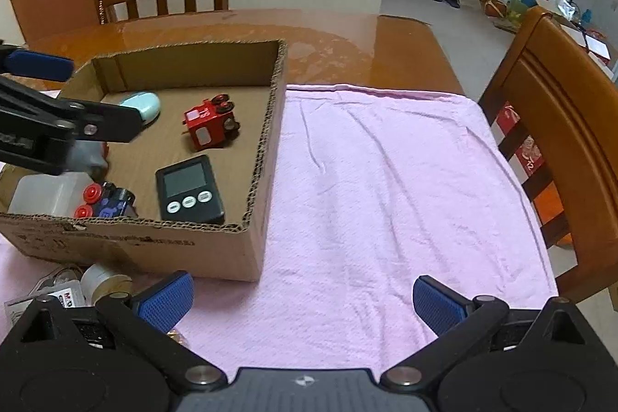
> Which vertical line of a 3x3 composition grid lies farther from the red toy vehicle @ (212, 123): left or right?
Right.
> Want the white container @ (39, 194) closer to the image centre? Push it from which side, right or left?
Left.
